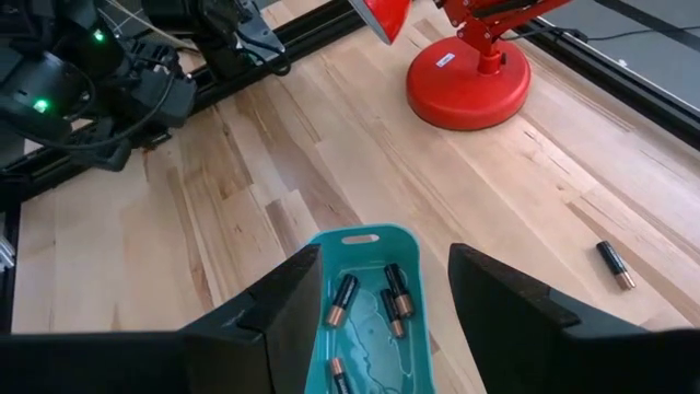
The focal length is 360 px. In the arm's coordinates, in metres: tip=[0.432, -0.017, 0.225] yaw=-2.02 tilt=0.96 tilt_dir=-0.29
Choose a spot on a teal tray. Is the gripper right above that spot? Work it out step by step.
Teal tray: pixel (387, 364)
Going straight down, the gripper lands at: (427, 362)
Error right in the picture ≈ -0.035 m
Error up in the picture ≈ 0.004 m
Picture right, in the arm's axes = (cos(yaw), sin(yaw)) = (cos(-2.02), sin(-2.02)) = (-0.434, -0.901)
Picture up, in the arm's axes = (-sin(yaw), cos(yaw)) = (0.901, -0.434)
Move = error right × picture right + error up × picture up = -0.035 × (-0.434, -0.901) + 0.004 × (0.901, -0.434) = (0.019, 0.030) m
Goal = tip + move = (0.432, -0.017) + (0.019, 0.030) = (0.451, 0.013) m
Distance to move = √(0.019² + 0.030²) = 0.036 m
Lined up (within 0.02 m)? 0.036 ≥ 0.02, so no
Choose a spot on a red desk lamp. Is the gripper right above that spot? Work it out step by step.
Red desk lamp: pixel (467, 80)
Going straight down, the gripper lands at: (427, 362)
Error right in the picture ≈ 0.081 m
Error up in the picture ≈ 0.304 m
Picture right, in the arm's axes = (cos(yaw), sin(yaw)) = (cos(-2.02), sin(-2.02)) = (-0.434, -0.901)
Picture up, in the arm's axes = (-sin(yaw), cos(yaw)) = (0.901, -0.434)
Move = error right × picture right + error up × picture up = 0.081 × (-0.434, -0.901) + 0.304 × (0.901, -0.434) = (0.239, -0.205) m
Goal = tip + move = (0.432, -0.017) + (0.239, -0.205) = (0.671, -0.222) m
Distance to move = √(0.239² + (-0.205)²) = 0.315 m
Lined up (within 0.02 m)? 0.315 ≥ 0.02, so no
